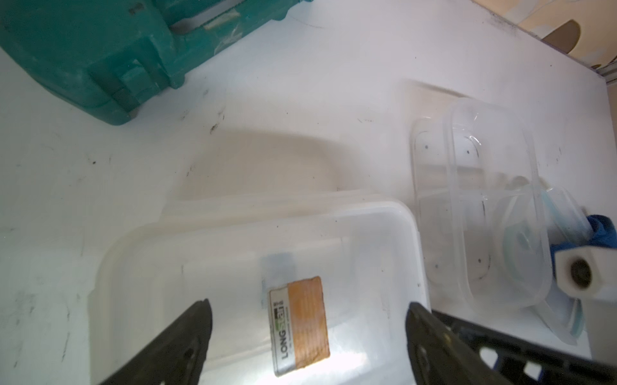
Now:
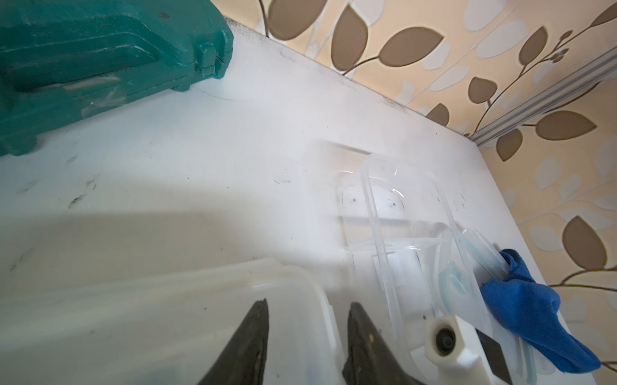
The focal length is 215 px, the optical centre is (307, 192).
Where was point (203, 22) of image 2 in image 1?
out of view
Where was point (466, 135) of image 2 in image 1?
[594, 67]
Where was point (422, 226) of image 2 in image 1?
[500, 178]
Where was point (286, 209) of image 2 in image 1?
[367, 148]
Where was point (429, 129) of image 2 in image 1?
[542, 59]
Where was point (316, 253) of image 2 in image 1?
[390, 192]
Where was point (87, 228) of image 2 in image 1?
[224, 151]
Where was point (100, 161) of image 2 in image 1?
[224, 94]
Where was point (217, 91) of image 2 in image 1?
[308, 17]
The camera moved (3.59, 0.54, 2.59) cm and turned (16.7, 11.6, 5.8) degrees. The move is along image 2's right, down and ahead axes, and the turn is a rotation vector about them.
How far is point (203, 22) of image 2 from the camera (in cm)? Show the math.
In image 1: out of view, so can't triangulate
Depth ≈ 19.1 cm
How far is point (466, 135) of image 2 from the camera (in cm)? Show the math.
In image 1: (594, 67)
Lens distortion: small, but non-square pixels can throw off triangulation
Depth ≈ 66.0 cm
